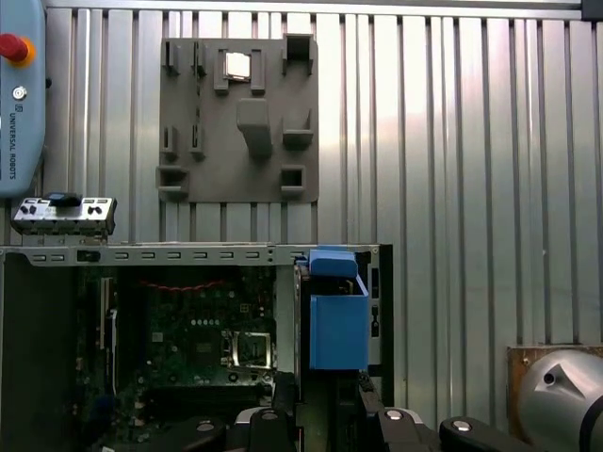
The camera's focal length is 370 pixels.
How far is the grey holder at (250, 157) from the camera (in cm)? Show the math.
Physical size ~ 21.4 cm
Edges: (237, 40), (237, 201)
Size in pixels = 201 - 40 = 161 px
Distance = focal length * physical size / size in pixels = 370 * 21.4 / 161 = 49.2 cm
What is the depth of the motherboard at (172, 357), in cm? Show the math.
Physical size ~ 24.6 cm
Edges: (77, 359), (276, 356)
Size in pixels = sqrt((276 - 77)**2 + (359 - 356)**2) = 199 px
Distance = focal length * physical size / size in pixels = 370 * 24.6 / 199 = 45.7 cm
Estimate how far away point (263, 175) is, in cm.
48.6
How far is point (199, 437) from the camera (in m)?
0.098
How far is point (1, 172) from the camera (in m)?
0.443
